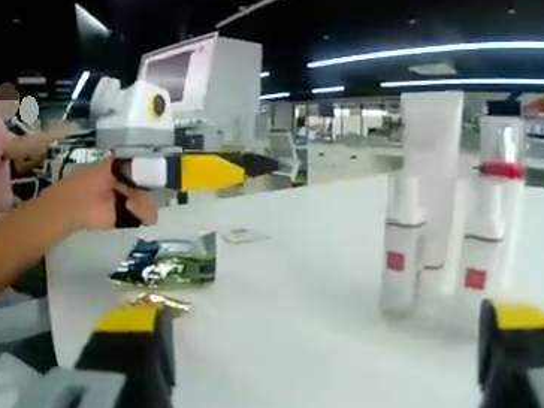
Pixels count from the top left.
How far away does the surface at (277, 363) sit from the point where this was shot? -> 19.6 cm
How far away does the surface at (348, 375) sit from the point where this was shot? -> 17.9 cm
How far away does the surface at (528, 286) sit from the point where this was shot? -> 24.5 cm
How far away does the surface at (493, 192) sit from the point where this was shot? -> 16.9 cm
